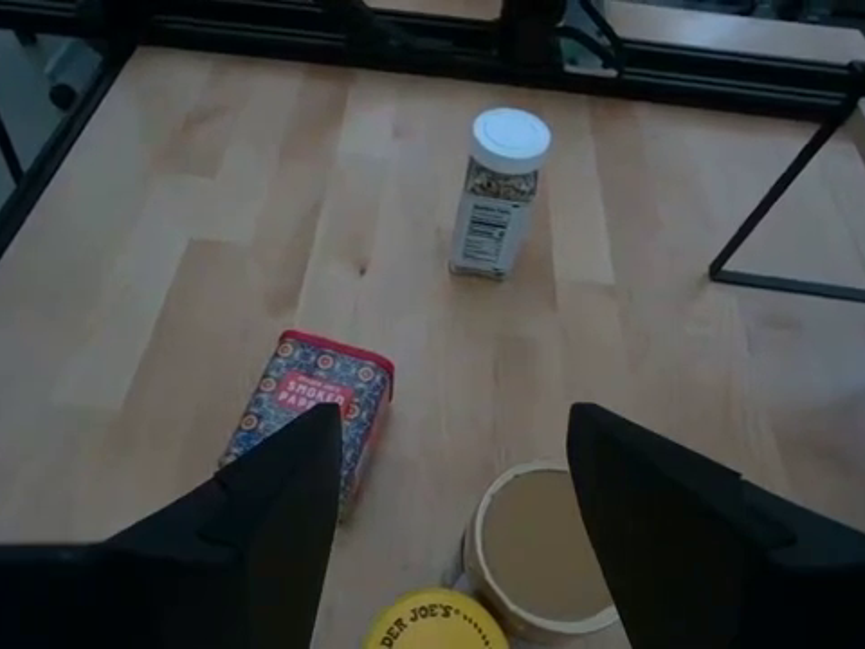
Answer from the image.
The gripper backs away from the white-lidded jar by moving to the left.
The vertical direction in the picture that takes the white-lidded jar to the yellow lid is down.
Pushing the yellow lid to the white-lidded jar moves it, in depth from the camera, farther
